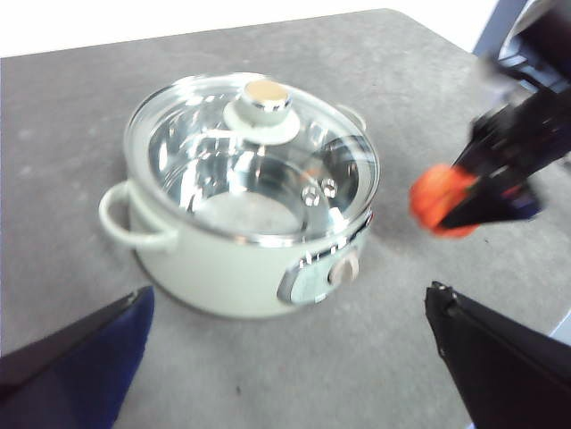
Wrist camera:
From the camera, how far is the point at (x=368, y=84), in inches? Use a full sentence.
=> The point at (x=368, y=84) sits 31.7 in from the camera.
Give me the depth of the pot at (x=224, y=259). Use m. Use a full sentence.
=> In this image, the depth of the pot at (x=224, y=259) is roughly 0.322 m.
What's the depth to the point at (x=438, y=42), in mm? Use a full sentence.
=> The depth of the point at (x=438, y=42) is 1022 mm.
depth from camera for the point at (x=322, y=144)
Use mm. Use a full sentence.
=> The camera sees the point at (x=322, y=144) at a depth of 474 mm.
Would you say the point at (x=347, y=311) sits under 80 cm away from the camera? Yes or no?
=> yes
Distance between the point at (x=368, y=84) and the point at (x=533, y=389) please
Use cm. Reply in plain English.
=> Straight-line distance, the point at (x=368, y=84) to the point at (x=533, y=389): 78.6 cm.
